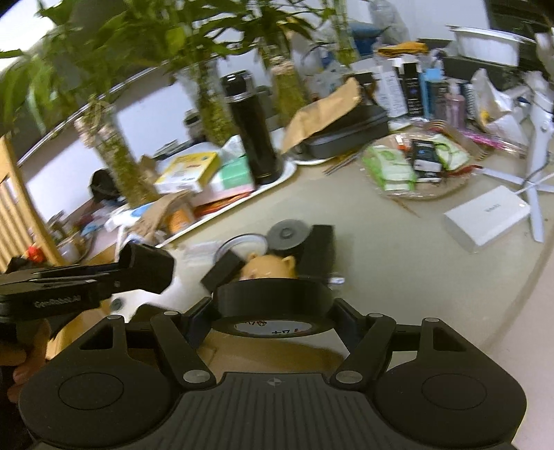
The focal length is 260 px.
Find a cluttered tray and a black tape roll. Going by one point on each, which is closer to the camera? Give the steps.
Cluttered tray: pixel (289, 168), depth ≈ 54.0 cm
Black tape roll: pixel (260, 306), depth ≈ 10.7 cm
Depths: 10.7 < 54.0
Closer to the camera: black tape roll
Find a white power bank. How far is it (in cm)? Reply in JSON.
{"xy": [487, 216], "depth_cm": 27.5}
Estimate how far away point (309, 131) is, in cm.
47.3
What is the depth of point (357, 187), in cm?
44.8
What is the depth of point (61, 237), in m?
0.816
